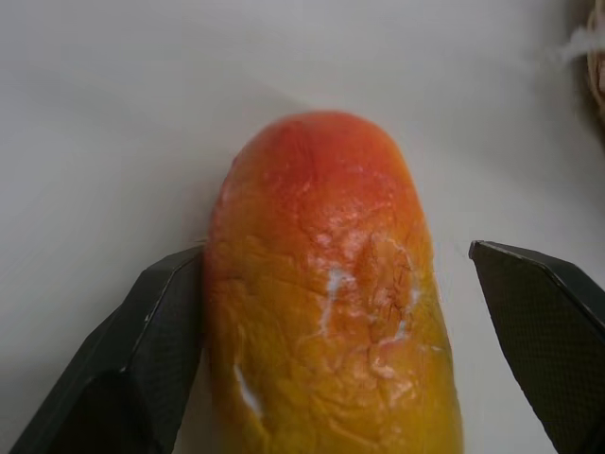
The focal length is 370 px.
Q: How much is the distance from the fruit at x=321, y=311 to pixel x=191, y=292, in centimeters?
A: About 2.9 cm.
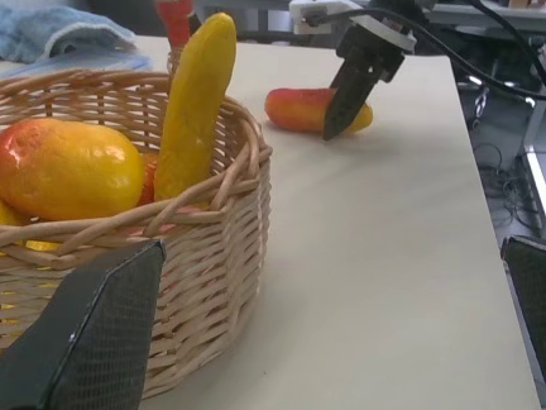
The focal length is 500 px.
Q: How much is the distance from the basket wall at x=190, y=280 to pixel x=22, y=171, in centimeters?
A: About 11.3 cm.
